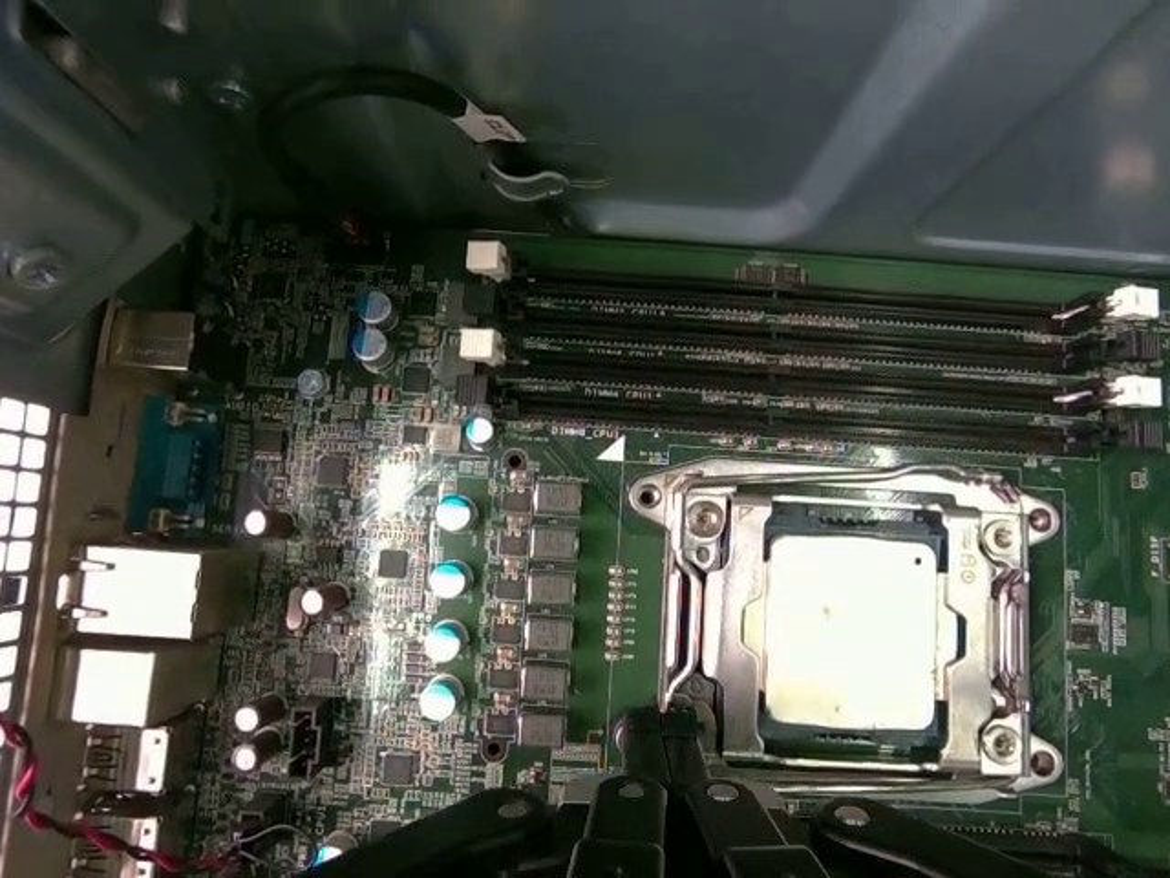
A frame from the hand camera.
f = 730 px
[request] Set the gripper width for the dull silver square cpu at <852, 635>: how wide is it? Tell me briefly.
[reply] Edge to edge, the dull silver square cpu at <852, 635> spans 3.9 cm.
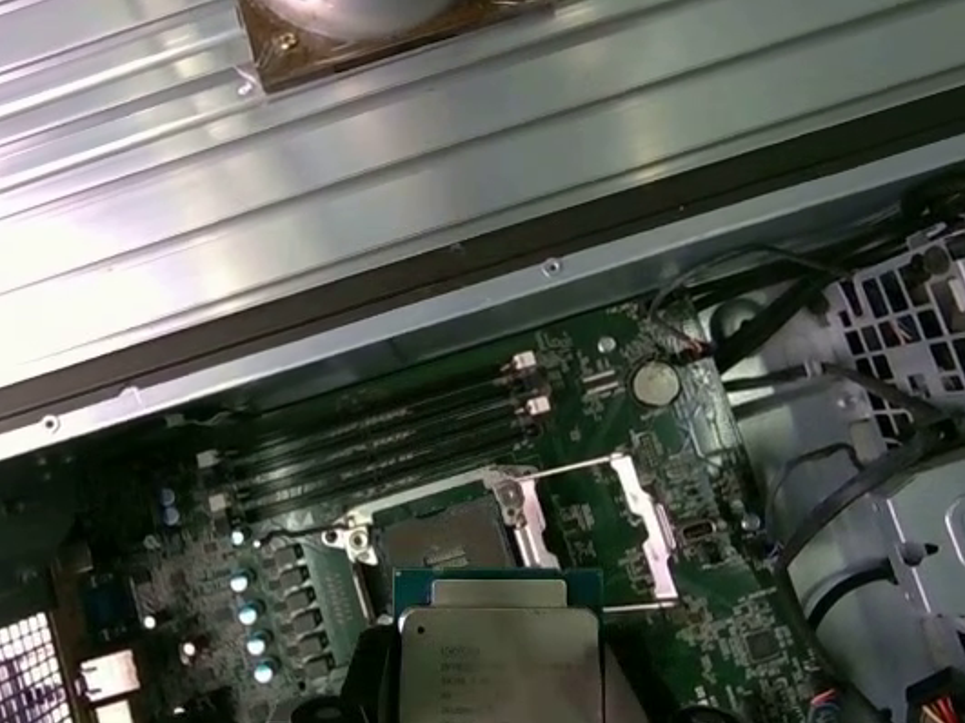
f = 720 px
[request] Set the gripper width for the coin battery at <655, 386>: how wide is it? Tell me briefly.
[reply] Edge to edge, the coin battery at <655, 386> spans 2.3 cm.
